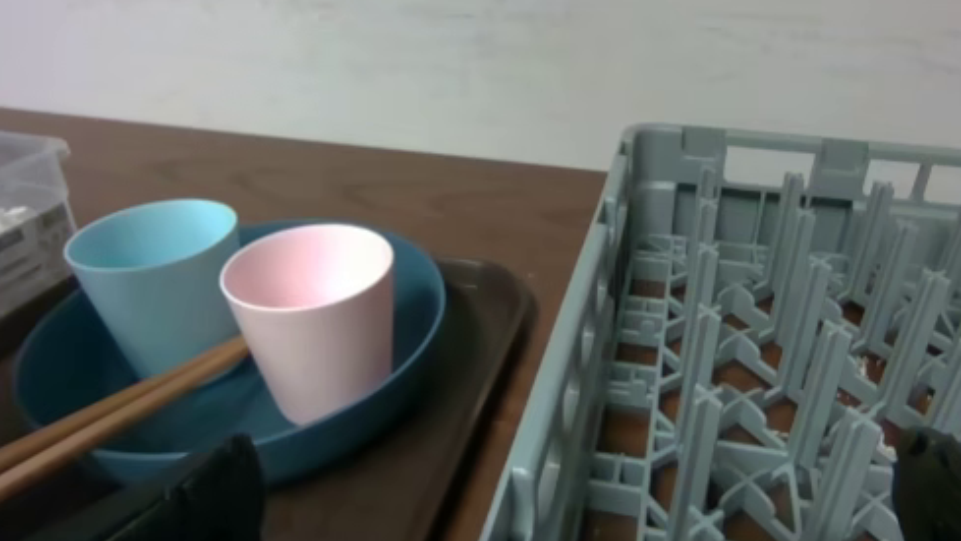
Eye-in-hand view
For alignment with the light-blue cup at pixel x=144, y=292, the direction of travel is left.
To be in line with the pale-pink cup at pixel x=309, y=278, the fingertips should slide 13.1 cm to the left.
